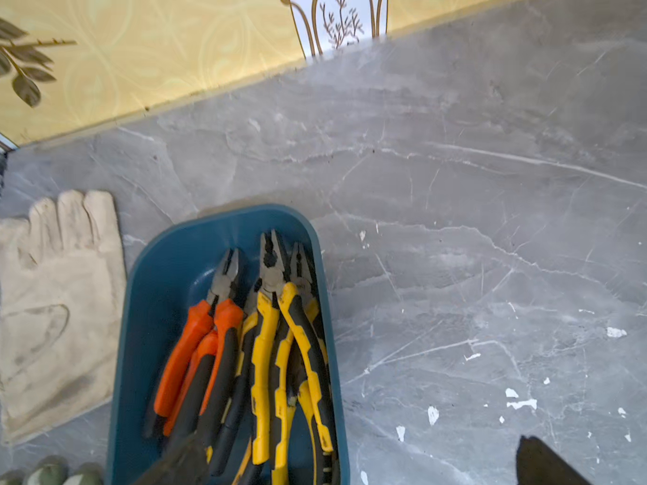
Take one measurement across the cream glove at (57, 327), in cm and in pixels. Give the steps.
Actual span ≈ 24.5 cm
Endpoints: (55, 426), (60, 195)
Apparent span = sqrt((60 - 55)^2 + (426 - 195)^2) = 231 px
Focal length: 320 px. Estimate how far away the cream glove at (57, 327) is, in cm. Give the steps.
Distance from the camera = focal length * actual span / apparent span = 320 * 24.5 / 231 = 33.9 cm
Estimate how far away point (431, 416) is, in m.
0.26
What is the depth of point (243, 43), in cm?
41.5
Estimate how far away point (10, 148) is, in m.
0.44
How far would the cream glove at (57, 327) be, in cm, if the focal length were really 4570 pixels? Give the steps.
Distance from the camera = focal length * actual span / apparent span = 4570 * 24.5 / 231 = 484.7 cm
